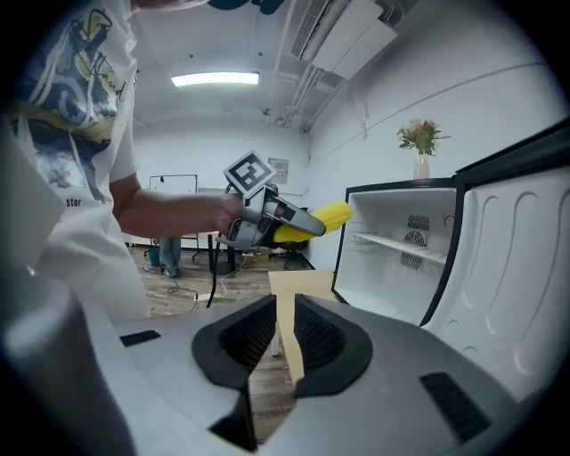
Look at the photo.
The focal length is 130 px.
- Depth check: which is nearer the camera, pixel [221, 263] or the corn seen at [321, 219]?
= corn seen at [321, 219]
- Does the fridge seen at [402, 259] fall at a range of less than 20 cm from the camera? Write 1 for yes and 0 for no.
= 0
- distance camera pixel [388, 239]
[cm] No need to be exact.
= 46
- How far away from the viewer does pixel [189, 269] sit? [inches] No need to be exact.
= 79
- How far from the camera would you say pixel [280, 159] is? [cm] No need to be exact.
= 282
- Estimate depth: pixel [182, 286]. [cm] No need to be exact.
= 152
